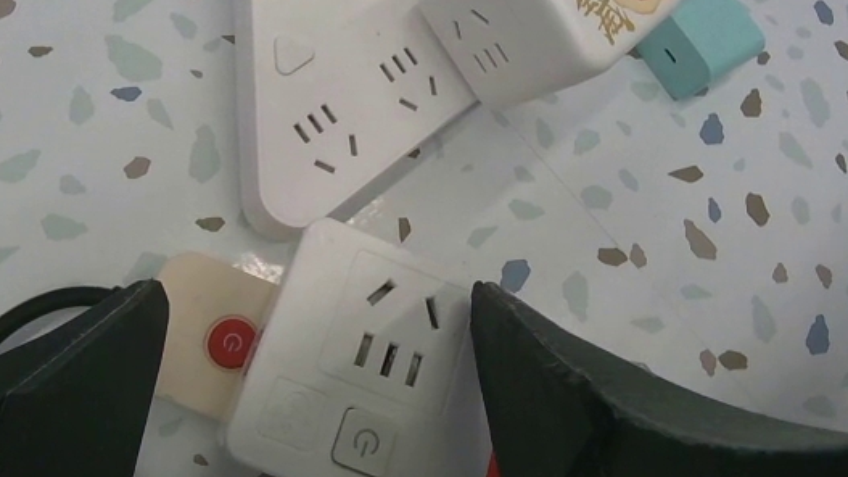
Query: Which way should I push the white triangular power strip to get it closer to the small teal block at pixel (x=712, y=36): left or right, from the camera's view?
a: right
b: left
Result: a
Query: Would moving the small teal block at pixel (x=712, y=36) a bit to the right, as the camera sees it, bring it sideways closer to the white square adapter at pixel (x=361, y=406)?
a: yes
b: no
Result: b
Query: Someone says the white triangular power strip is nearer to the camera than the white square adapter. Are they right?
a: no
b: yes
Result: a
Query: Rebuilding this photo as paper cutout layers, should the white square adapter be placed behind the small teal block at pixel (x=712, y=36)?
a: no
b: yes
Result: a
